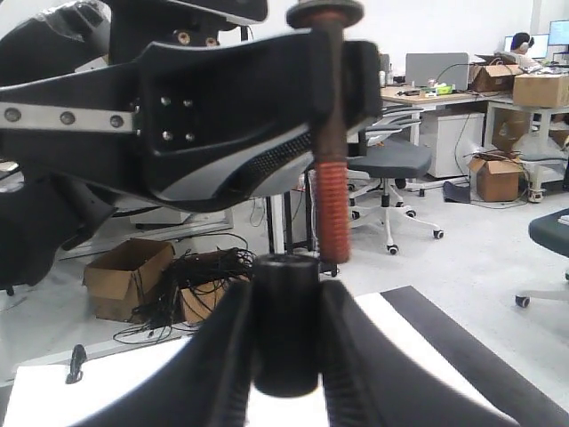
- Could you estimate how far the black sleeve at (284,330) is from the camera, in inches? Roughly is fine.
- 4 in
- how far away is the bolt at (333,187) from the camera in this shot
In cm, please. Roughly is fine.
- 11 cm
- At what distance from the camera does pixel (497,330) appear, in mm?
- 1827 mm
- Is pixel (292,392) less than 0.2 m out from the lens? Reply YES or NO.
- YES
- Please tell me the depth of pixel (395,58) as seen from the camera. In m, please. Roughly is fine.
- 4.23 m
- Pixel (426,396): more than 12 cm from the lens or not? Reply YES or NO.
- NO
